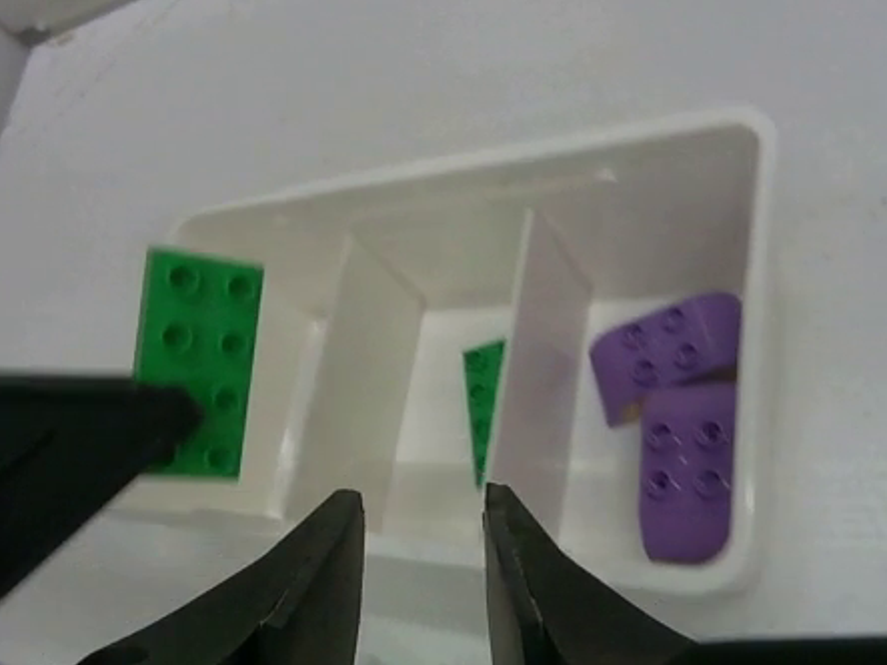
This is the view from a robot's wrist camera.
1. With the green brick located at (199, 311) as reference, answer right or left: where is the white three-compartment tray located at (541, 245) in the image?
Right.
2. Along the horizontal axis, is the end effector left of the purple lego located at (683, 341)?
Yes.
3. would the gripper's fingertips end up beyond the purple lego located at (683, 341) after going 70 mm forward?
No.
